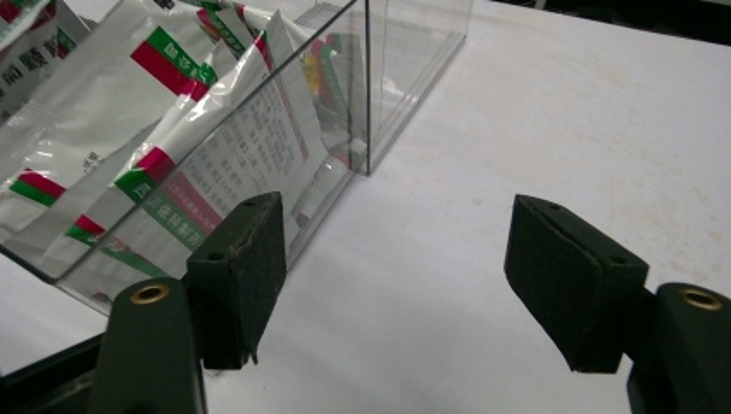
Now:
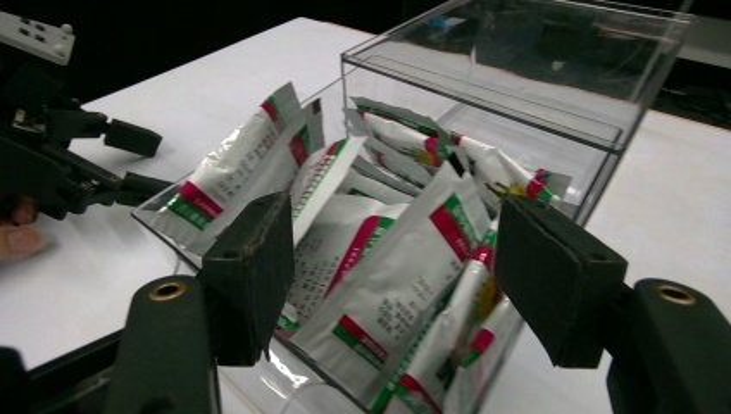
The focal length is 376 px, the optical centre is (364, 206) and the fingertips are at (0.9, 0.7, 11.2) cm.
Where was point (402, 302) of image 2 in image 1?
[120, 156]
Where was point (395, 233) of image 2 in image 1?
[79, 73]
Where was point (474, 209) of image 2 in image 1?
[207, 52]
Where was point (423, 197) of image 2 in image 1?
[110, 29]
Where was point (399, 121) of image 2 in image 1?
out of view
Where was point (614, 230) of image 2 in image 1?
[449, 109]
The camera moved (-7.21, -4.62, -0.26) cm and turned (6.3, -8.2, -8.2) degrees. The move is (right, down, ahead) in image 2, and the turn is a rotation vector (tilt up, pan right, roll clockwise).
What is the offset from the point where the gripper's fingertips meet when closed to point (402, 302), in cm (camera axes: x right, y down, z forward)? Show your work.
Match in image 1: (120, 156)
Lens distortion: small
Without the rotation = (120, 156) rotated by (-6.3, 8.2, 8.2) degrees = (198, 172)
Disparity in x = 198 − 402 = -204 px
Pixels from centre = 198 − 364 = -166 px
Depth = (focal length × move right − pixels from centre × move ahead) / disparity = (376 × (-7.21) − (-166) × (-0.26)) / (-204) = (-2710.96 − 43.16) / (-204) = -2754.12 / (-204) = 13.5 cm
Right of the camera = (x − centre x) × depth / focal length = (402 − 364) × 13.5 / 376 = 1.4 cm
Down from the camera = (y − centre y) × depth / focal length = (302 − 206) × 13.5 / 376 = 3.4 cm
From the fingertips = (right, down, depth) − fingertips = (1.4, 3.4, 13.5) − (0.9, 0.7, 11.2) = (0.5, 2.7, 2.3) cm
Is that point where the fingertips would close? no
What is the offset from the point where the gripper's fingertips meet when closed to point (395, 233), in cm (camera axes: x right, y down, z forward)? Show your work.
Match in image 1: (79, 73)
Lens distortion: small
Without the rotation = (79, 73) rotated by (-6.3, 8.2, 8.2) degrees = (180, 96)
Disparity in x = 180 − 395 = -215 px
Pixels from centre = 180 − 364 = -184 px
Depth = (focal length × move right − pixels from centre × move ahead) / disparity = (376 × (-7.21) − (-184) × (-0.26)) / (-215) = (-2710.96 − 47.84) / (-215) = -2758.8 / (-215) = 12.8 cm
Right of the camera = (x − centre x) × depth / focal length = (395 − 364) × 12.8 / 376 = 1.1 cm
Down from the camera = (y − centre y) × depth / focal length = (233 − 206) × 12.8 / 376 = 0.9 cm
From the fingertips = (right, down, depth) − fingertips = (1.1, 0.9, 12.8) − (0.9, 0.7, 11.2) = (0.2, 0.2, 1.6) cm
Is that point where the fingertips would close? maybe
